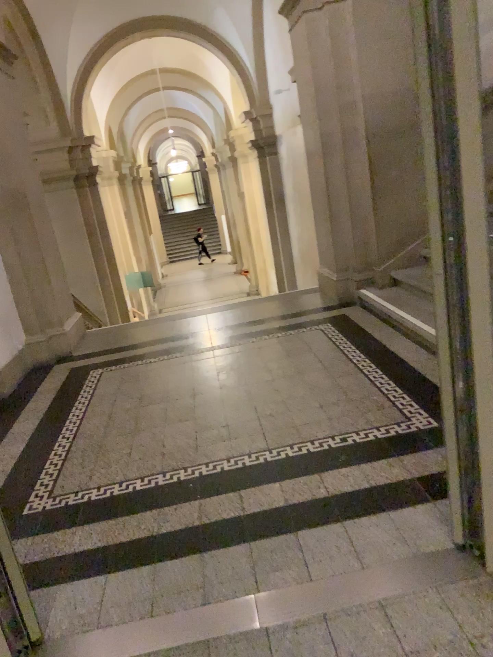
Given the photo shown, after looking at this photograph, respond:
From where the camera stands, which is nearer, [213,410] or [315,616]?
[315,616]

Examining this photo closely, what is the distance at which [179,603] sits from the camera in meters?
2.03

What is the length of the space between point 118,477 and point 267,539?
3.49 ft

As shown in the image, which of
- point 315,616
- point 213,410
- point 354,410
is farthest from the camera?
point 213,410

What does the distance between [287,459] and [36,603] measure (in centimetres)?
134

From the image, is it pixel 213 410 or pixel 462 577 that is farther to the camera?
pixel 213 410

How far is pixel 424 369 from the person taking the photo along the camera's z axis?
145 inches

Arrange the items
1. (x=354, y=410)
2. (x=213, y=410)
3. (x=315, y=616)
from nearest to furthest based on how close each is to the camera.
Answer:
(x=315, y=616), (x=354, y=410), (x=213, y=410)

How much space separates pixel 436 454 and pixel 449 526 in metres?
0.63

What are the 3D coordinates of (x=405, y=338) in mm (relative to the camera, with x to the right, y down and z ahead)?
(1251, 136, 4258)

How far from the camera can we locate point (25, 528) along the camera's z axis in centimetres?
264

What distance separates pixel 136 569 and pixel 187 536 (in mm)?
262

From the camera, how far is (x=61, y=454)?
3.38 m

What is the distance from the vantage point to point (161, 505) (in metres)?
2.67

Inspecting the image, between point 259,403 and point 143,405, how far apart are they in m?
0.88

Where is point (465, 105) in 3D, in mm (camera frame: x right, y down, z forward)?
(609, -600, 1514)

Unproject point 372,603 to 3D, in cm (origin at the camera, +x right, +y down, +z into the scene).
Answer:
(44, 97, 187)

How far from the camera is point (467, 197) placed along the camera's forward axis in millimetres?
1542

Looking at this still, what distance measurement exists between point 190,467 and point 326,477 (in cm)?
77

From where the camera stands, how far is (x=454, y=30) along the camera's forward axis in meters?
1.54

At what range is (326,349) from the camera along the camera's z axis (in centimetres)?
446

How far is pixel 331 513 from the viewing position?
239 cm
